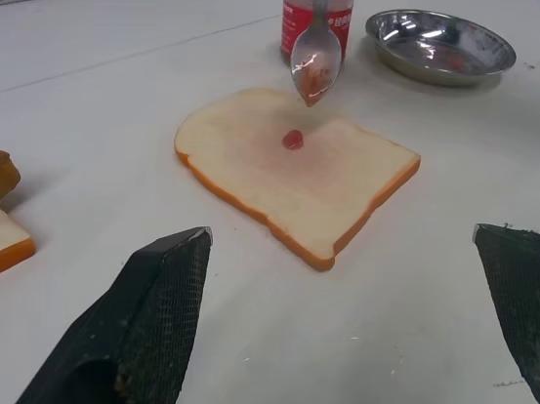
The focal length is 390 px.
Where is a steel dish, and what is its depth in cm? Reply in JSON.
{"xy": [439, 47], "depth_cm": 38.6}
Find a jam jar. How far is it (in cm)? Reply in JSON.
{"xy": [339, 24], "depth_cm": 30.8}
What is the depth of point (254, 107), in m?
0.267
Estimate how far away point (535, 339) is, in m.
0.075
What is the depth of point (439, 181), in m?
0.249
